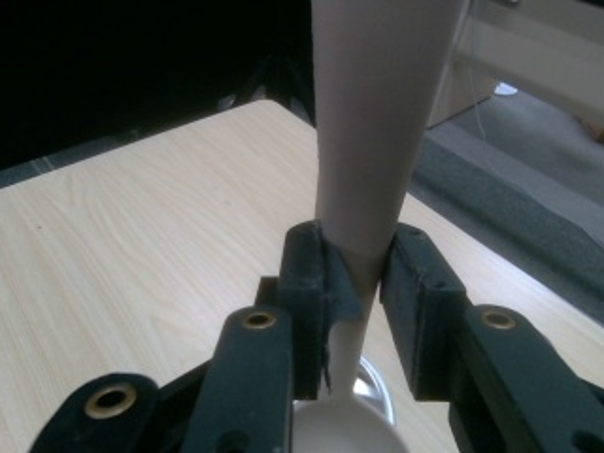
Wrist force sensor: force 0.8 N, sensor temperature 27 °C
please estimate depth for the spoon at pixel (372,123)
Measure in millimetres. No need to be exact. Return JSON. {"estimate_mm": 68}
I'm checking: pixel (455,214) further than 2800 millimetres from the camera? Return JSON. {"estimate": false}
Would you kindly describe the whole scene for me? Two dark gripper fingers hold a pale, long-handled object with a rounded end above a light wood-grain tabletop. Part of a shiny, round-rimmed item is visible behind the rounded end. The upper left is very dark, and a grey floor can be seen at the right.
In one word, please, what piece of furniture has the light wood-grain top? Table
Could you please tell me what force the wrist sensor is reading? It reads 0.8 N.
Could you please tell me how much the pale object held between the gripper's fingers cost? I'm sorry, but its price can't be told from this photo.
